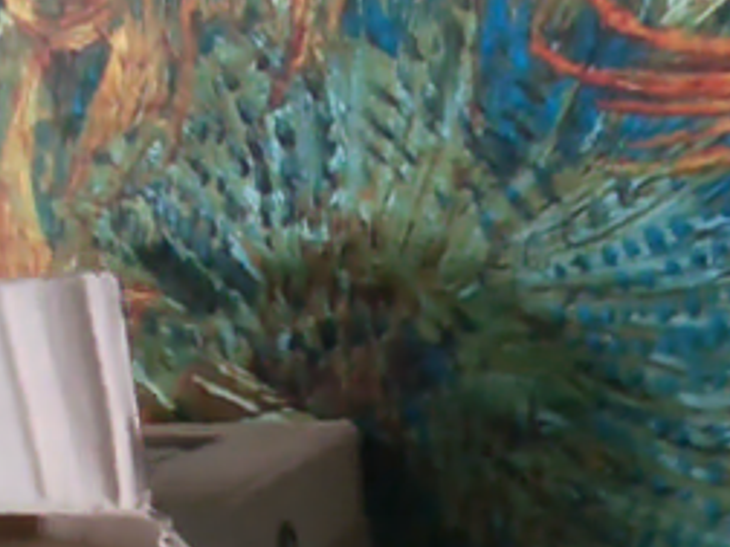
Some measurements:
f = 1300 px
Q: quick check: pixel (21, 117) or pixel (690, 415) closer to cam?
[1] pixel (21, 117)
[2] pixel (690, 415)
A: [2]
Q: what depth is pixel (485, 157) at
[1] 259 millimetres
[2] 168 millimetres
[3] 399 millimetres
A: [3]
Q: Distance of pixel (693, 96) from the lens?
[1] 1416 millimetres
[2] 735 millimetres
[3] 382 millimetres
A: [3]
